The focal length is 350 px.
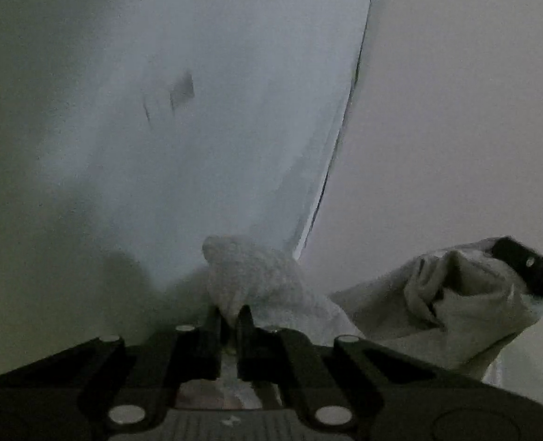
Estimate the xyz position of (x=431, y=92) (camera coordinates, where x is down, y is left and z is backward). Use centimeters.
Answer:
(-16.6, -21.4, -40.4)

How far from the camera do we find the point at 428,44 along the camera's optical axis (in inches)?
15.53

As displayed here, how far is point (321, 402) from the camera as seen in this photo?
64 millimetres

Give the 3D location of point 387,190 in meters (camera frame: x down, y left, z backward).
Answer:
(-0.040, -0.155, -0.448)

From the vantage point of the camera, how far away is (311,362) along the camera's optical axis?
0.082 meters

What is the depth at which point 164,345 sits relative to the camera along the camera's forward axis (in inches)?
3.45

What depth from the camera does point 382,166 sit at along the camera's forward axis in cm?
44.7

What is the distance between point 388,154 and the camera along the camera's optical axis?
0.442 m

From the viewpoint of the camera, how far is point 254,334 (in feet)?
0.341

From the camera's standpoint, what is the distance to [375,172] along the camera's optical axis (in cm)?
45.1

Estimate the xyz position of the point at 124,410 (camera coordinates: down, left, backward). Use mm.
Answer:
(37, 28, -56)

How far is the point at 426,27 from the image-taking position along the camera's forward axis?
15.42 inches

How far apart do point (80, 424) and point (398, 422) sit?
0.060m

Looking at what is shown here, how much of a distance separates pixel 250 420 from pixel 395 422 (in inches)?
1.10
